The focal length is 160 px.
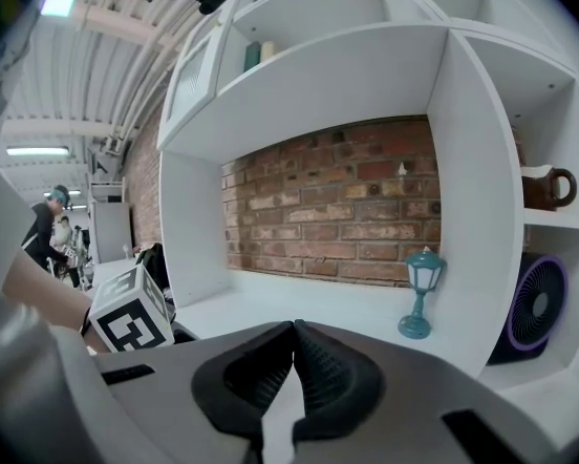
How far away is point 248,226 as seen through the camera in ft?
2.22

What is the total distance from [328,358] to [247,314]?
43.9 cm

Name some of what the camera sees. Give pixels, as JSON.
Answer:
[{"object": "purple-rimmed fan", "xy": [534, 304]}, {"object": "brown jug", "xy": [549, 186]}]

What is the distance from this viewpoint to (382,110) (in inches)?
12.04

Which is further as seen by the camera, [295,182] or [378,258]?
[295,182]

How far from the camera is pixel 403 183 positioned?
390 mm

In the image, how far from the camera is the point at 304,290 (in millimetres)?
473

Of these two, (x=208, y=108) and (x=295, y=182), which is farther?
(x=295, y=182)

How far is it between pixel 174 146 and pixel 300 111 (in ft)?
1.31

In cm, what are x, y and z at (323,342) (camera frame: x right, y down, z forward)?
(1.9, 6.0, 7.4)

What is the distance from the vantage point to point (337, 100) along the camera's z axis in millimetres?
292

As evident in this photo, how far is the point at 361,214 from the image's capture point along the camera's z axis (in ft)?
1.49

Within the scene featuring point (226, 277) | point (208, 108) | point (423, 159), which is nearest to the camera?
point (208, 108)

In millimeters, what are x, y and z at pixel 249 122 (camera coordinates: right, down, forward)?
(-106, -288, 368)

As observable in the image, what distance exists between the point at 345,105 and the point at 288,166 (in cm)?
28.9

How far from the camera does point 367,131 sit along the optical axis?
42.1 centimetres

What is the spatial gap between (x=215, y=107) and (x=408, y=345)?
2.172ft

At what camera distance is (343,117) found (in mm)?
353
